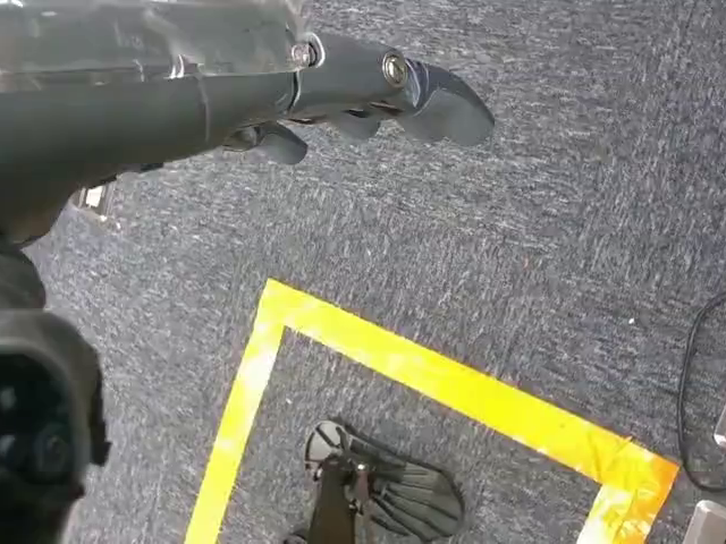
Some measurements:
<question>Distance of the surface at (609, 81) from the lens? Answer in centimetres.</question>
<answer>52 centimetres.</answer>
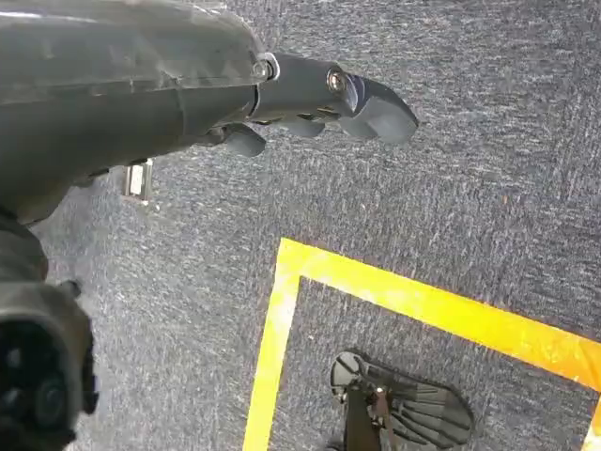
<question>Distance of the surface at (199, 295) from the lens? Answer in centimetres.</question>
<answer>77 centimetres.</answer>
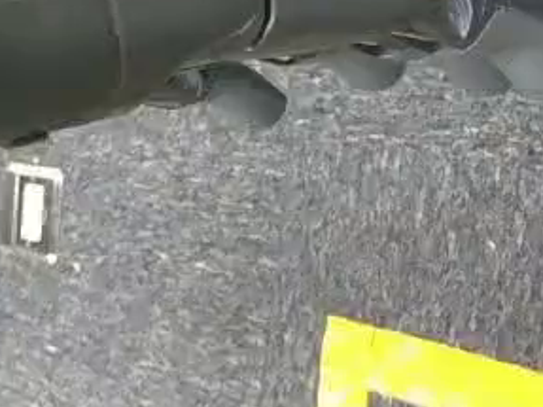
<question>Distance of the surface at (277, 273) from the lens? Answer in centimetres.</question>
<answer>69 centimetres.</answer>
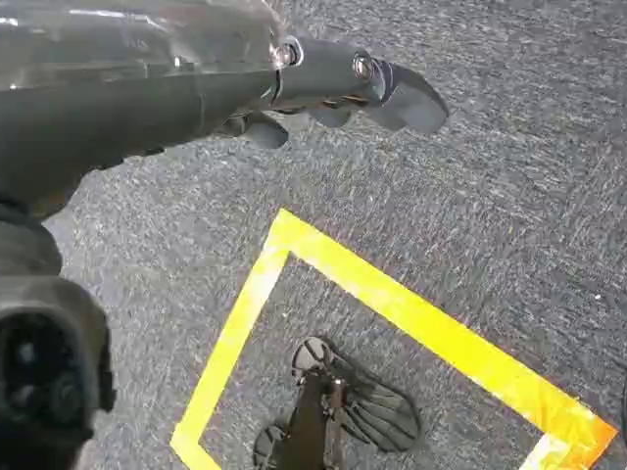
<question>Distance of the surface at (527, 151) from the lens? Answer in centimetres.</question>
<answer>50 centimetres.</answer>
